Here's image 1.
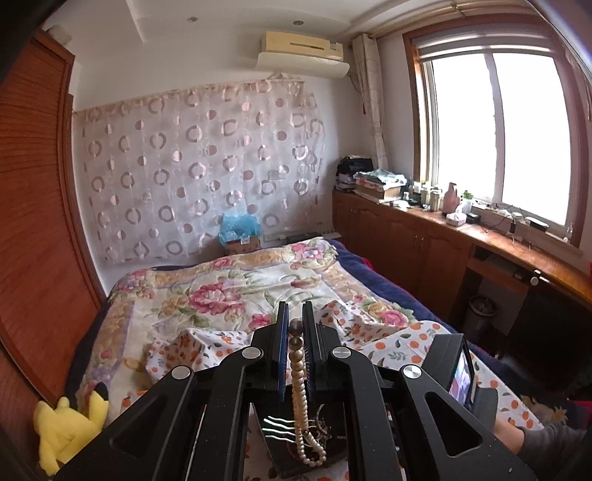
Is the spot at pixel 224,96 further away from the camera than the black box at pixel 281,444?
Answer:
Yes
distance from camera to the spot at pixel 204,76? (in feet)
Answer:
4.7 feet
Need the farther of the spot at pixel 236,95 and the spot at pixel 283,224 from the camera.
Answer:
The spot at pixel 283,224
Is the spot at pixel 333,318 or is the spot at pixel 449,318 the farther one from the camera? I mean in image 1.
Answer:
The spot at pixel 449,318
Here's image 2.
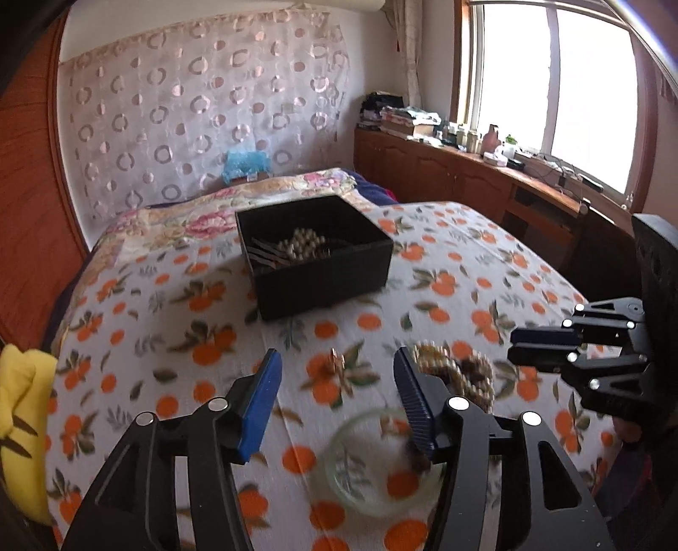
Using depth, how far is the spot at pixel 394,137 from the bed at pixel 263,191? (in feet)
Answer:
3.6 feet
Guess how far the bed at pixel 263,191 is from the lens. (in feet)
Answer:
4.1 feet
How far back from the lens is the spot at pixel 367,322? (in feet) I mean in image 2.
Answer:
0.8 feet
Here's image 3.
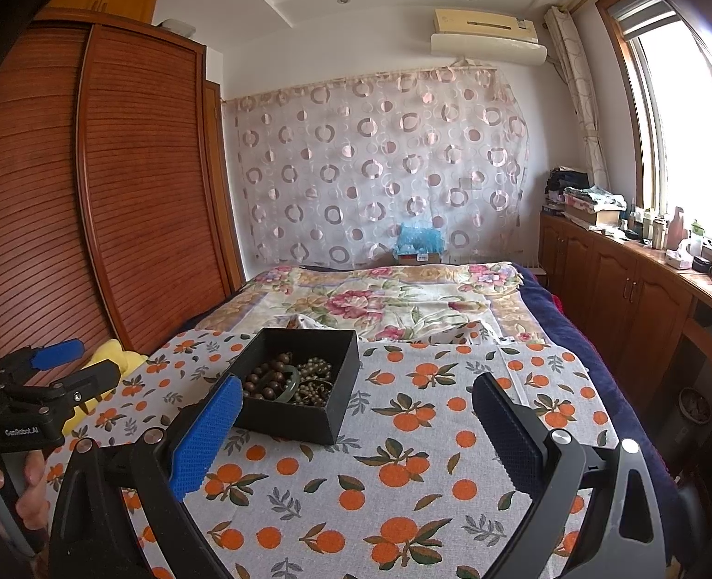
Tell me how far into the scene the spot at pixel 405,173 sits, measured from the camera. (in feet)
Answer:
6.4 feet
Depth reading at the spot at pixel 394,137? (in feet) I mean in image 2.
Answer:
5.5 feet
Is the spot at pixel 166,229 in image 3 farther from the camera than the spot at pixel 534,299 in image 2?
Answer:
Yes
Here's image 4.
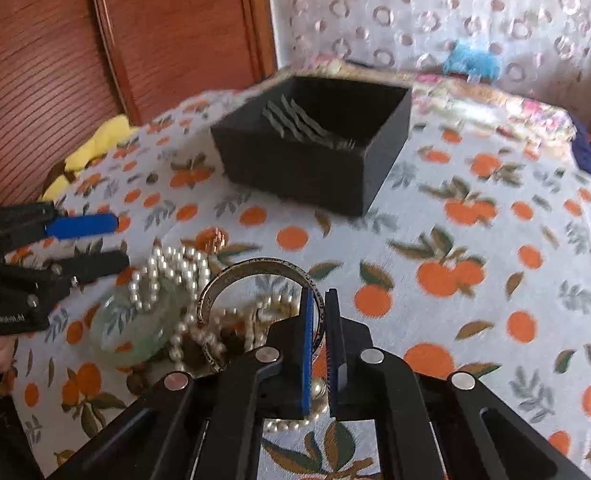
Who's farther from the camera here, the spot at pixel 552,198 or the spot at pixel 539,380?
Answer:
The spot at pixel 552,198
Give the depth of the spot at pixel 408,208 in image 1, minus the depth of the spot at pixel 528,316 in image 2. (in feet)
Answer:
4.2 feet
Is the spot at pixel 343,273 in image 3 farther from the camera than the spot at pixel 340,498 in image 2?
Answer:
Yes
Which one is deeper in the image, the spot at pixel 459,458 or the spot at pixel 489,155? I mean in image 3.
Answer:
The spot at pixel 489,155
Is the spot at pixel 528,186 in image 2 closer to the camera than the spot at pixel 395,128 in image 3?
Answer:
Yes
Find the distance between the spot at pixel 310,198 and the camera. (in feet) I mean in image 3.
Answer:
6.9 feet
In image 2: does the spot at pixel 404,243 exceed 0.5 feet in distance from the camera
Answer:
Yes
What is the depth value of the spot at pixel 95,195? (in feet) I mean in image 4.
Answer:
0.9 feet
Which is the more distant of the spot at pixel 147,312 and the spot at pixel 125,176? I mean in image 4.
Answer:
The spot at pixel 125,176
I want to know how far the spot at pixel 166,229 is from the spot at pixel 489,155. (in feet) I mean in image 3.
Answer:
6.7 feet
